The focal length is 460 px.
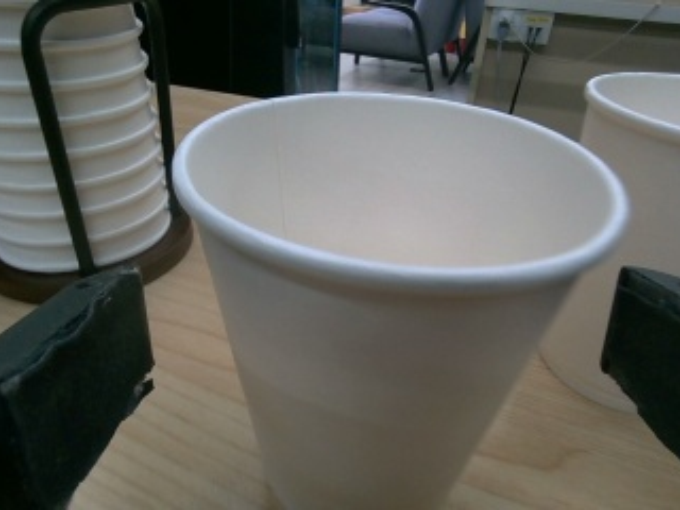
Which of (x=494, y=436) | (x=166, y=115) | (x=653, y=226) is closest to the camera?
(x=653, y=226)

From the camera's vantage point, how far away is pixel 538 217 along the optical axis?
0.360ft

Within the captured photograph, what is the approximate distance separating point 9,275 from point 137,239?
5.9 centimetres

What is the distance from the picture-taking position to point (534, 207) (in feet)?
0.39

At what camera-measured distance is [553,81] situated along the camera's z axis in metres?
1.40

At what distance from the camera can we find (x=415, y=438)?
0.09 meters

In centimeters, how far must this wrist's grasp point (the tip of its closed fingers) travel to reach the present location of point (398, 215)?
4.2

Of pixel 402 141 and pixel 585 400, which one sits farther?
pixel 585 400

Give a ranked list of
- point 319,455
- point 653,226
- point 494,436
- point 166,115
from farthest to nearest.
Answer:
point 166,115
point 494,436
point 653,226
point 319,455

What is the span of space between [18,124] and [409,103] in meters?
0.15

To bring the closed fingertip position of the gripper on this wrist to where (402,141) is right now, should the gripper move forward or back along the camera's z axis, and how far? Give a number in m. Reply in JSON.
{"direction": "forward", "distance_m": 0.027}

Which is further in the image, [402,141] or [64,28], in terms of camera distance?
[64,28]

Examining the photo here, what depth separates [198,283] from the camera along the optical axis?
0.760 feet

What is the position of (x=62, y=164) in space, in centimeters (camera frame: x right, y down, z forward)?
(-11.0, -3.6, 18.2)

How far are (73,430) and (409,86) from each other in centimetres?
351.1

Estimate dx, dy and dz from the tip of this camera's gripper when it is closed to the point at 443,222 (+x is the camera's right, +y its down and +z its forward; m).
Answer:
(0.024, -0.017, 0.031)

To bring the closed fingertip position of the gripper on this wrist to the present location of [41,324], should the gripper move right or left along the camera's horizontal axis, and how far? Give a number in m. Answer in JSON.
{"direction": "left", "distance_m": 0.051}

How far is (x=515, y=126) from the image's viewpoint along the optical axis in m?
0.12

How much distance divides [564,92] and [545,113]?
0.260 ft

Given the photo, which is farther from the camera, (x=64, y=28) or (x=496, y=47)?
(x=496, y=47)

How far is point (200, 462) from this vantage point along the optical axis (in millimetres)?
152

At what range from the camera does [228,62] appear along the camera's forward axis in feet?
4.68

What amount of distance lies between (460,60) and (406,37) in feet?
1.84

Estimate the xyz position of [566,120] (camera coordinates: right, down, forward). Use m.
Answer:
(0.708, -0.422, 1.443)

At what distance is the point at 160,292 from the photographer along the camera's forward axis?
225mm

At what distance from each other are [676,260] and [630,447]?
2.89 inches

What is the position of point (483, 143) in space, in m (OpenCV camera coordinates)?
(0.040, -0.031, 0.130)
